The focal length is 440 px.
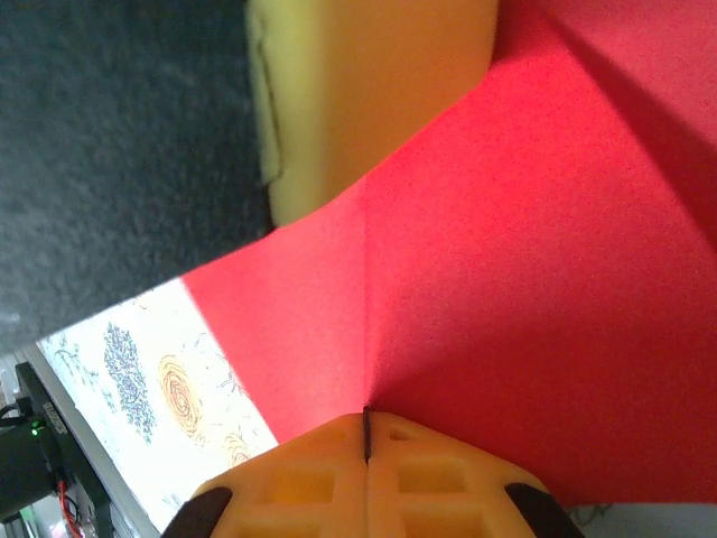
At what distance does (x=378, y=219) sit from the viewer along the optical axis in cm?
8.1

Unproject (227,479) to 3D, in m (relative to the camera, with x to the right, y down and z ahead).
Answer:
(-0.020, 0.032, 0.065)

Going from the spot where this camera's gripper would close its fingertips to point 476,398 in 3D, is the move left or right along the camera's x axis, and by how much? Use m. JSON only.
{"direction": "right", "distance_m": 0.018}

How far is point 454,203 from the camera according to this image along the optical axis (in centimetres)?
7.0

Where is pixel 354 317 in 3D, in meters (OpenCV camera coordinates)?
(-0.001, 0.010, 0.090)

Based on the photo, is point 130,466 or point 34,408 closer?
point 130,466

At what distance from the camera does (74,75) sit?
3.0 centimetres

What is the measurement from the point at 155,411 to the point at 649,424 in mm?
193

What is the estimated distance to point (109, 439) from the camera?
0.867ft

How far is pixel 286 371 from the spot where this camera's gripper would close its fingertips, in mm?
30

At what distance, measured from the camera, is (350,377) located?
0.095m

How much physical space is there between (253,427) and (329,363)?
0.163 feet

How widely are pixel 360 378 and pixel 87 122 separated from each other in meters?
0.073

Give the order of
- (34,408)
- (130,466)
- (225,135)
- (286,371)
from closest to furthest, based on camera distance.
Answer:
(225,135) < (286,371) < (130,466) < (34,408)

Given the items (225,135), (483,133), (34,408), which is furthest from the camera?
(34,408)

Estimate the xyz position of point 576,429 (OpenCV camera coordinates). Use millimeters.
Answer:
(32, 24, 64)

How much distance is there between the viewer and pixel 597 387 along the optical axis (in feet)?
0.198

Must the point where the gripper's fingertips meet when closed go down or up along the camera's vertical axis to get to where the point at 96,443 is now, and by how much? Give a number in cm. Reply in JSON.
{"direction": "down", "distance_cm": 8.5}

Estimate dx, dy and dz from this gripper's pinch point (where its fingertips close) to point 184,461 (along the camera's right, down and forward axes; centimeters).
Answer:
(-7.6, 4.5, 8.9)

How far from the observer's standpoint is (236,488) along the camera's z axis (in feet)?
0.205

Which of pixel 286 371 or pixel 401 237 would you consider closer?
pixel 401 237

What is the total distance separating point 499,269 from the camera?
66 millimetres

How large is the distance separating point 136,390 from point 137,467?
60 millimetres

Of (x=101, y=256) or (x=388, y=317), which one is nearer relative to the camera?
(x=101, y=256)

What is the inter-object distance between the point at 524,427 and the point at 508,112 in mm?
48

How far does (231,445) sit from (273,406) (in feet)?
0.125

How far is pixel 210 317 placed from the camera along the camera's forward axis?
0.136m
